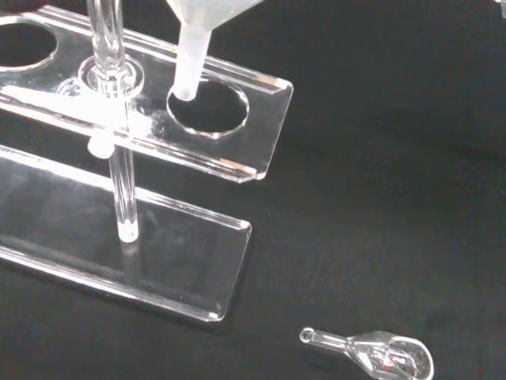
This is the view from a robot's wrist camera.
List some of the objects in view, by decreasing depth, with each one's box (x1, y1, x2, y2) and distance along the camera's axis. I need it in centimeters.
1. clear acrylic rack: [0, 6, 293, 322], 41.4 cm
2. clear glass tube: [87, 0, 138, 243], 24.1 cm

